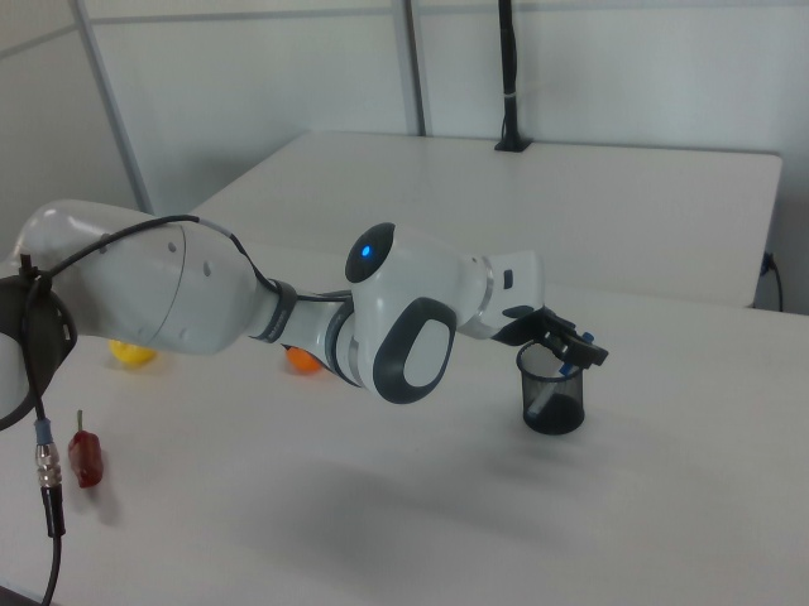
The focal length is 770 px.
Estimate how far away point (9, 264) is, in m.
0.586
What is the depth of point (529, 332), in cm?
86.4
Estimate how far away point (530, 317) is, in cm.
85.6
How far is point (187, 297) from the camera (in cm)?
61.5
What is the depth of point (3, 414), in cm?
52.3
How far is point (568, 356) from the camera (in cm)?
86.4
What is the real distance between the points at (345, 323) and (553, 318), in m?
0.251
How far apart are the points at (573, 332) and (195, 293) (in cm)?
46.6
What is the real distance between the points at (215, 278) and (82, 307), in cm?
10.3
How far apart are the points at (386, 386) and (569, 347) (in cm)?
22.7
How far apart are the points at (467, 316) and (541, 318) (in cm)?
10.7
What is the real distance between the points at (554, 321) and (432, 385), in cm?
19.7
